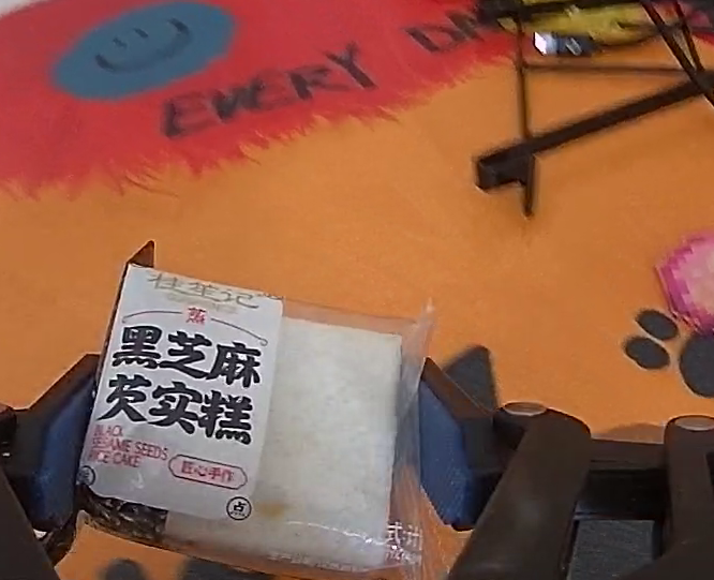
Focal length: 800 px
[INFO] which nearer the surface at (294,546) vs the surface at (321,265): surface at (294,546)
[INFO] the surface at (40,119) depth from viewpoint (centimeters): 34.6
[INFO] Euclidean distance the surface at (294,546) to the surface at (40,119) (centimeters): 29.4
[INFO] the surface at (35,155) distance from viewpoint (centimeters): 32.8
